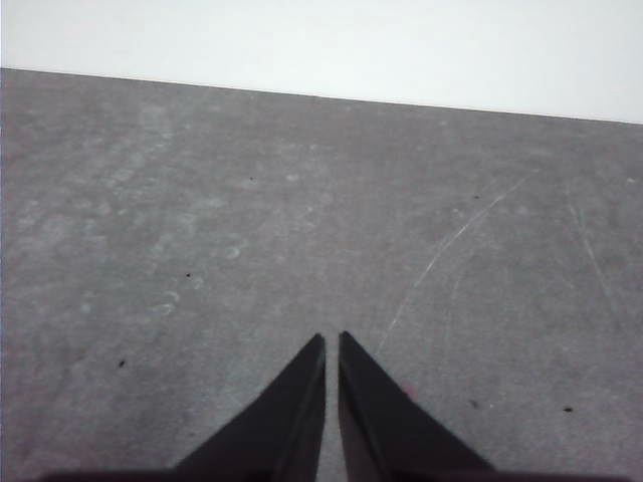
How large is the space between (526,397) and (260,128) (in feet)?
1.415

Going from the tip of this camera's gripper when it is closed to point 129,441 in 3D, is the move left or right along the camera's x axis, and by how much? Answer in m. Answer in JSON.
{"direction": "left", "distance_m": 0.096}

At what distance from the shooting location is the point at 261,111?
61.5cm

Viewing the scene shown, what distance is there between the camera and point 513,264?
36.5 centimetres

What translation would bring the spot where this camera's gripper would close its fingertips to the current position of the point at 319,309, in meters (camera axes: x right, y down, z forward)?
(-0.007, 0.017, 0.180)

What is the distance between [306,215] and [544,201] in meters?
0.246

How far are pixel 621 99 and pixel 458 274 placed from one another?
494mm

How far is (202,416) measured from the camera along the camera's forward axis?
23.1 centimetres

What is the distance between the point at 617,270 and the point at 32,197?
492 millimetres

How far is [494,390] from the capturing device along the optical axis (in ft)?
0.856

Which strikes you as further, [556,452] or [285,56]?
[285,56]

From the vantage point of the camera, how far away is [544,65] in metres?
0.632

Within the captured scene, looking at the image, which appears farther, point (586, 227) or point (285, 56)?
point (285, 56)

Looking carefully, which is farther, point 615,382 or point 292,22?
point 292,22

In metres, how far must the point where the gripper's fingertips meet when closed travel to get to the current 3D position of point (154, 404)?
0.154

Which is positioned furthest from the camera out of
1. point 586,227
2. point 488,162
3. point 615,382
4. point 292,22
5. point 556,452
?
point 292,22

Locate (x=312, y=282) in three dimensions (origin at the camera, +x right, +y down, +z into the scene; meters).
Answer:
(-0.012, 0.031, 0.326)

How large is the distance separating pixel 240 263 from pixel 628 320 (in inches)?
11.02

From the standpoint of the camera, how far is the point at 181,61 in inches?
25.89

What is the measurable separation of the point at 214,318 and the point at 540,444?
0.647 feet

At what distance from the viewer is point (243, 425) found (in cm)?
7.8

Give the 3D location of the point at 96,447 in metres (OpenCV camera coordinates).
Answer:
(-0.109, 0.098, 0.213)

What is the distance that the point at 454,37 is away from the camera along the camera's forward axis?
619 mm

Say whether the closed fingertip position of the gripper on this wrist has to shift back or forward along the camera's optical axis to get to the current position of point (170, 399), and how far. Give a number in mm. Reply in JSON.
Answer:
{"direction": "forward", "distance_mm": 115}

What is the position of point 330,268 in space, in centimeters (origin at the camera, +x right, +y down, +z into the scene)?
(0.0, 2.2, 34.2)

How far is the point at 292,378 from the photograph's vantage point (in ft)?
0.312

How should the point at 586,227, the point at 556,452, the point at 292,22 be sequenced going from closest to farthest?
the point at 556,452
the point at 586,227
the point at 292,22
